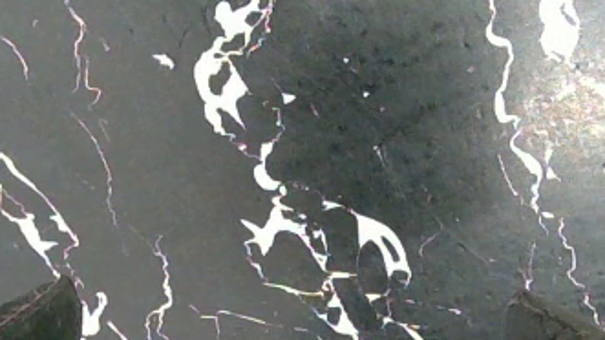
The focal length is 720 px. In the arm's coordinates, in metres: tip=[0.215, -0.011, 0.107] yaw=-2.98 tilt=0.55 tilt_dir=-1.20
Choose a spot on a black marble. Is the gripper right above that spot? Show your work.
Black marble: at (315, 59)
Spot straight below the gripper: (327, 173)
Error right in the image ≈ -0.005 m
Error up in the image ≈ 0.037 m
Image right, in the arm's axes = (cos(yaw), sin(yaw)) = (cos(-2.98), sin(-2.98)) = (-0.987, -0.161)
Image up, in the arm's axes = (-sin(yaw), cos(yaw)) = (0.161, -0.987)
Move = error right × image right + error up × image up = -0.005 × (-0.987, -0.161) + 0.037 × (0.161, -0.987) = (0.011, -0.036) m
Goal = tip + move = (0.215, -0.011) + (0.011, -0.036) = (0.226, -0.047) m
Length of the move = √(0.011² + (-0.036)²) = 0.038 m
Lined up (within 0.02 m)? 0.038 ≥ 0.02, so no
